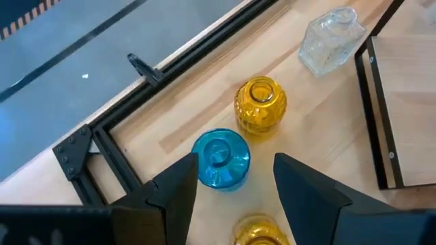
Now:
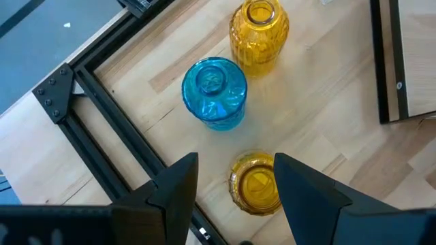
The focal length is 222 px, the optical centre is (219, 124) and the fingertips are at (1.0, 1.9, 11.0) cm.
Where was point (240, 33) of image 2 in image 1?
[243, 108]
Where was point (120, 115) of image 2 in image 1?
[130, 172]
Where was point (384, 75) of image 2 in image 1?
[377, 141]
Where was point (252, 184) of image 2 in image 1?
out of view
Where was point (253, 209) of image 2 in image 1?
out of view
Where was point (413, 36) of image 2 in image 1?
[398, 110]
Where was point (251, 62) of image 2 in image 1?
[253, 131]
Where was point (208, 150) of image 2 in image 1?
[213, 211]
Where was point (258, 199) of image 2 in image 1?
out of view
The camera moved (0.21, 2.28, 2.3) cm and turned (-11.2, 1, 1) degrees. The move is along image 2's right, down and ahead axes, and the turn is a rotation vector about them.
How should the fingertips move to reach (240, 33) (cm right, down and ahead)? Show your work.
Same point in image 1: (243, 108)
Lens distortion: small
With the camera's turn undone = (243, 108) rotated by (11.2, -1, -1) degrees = (239, 63)
Disparity in y = 63 - 33 = 30 px
Pixels from centre = 63 - 124 = -61 px
Depth = (focal length * move down - pixels from centre * move ahead) / disparity = (222 * 2.28 - (-61) * 2.3) / 30 = (506.16 - (-140.3)) / 30 = 646.46 / 30 = 21.5 cm
Right of the camera = (x - centre x) * depth / focal length = (240 - 219) * 21.5 / 222 = 2.0 cm
Down from the camera = (y - centre y) * depth / focal length = (33 - 124) * 21.5 / 222 = -8.8 cm
Offset = (right, down, depth) - fingertips = (2.0, -8.8, 21.5) - (1.0, 1.9, 11.0) = (1.0, -10.7, 10.5) cm
If I closed now, would that point be between the fingertips? no
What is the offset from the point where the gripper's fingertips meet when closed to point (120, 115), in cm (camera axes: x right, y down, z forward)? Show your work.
Same point in image 1: (130, 172)
Lens distortion: small, but the point shifts too little to triangulate reliably
Depth by eye ≈ 28.0 cm
Right of the camera = (x - centre x) * depth / focal length = (120 - 219) * 28.0 / 222 = -12.5 cm
Down from the camera = (y - centre y) * depth / focal length = (115 - 124) * 28.0 / 222 = -1.1 cm
Offset = (right, down, depth) - fingertips = (-12.5, -1.1, 28.0) - (1.0, 1.9, 11.0) = (-13.5, -3.0, 17.0) cm
If I closed now, would that point be between the fingertips? no
